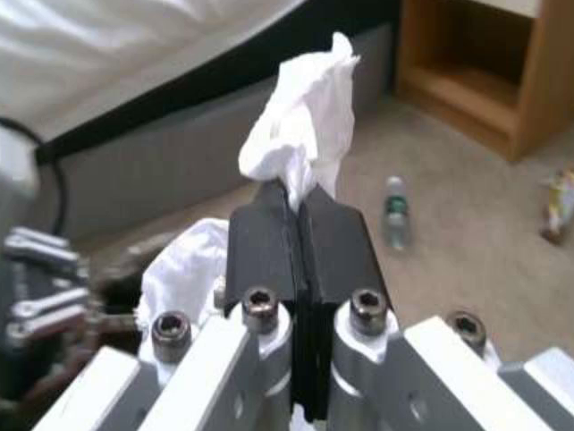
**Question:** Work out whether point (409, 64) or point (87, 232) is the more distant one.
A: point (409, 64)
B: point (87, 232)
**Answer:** A

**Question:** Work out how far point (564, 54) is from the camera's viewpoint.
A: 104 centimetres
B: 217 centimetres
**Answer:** A

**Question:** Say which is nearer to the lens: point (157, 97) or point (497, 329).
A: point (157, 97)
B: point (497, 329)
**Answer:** B

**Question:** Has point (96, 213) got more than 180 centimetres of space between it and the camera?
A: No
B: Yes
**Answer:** A

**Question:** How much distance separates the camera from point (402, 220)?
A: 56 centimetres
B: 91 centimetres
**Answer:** B

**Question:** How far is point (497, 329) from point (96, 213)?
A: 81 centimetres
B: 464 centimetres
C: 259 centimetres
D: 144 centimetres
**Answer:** A

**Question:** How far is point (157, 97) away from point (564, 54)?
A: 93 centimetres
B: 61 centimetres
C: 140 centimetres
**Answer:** A

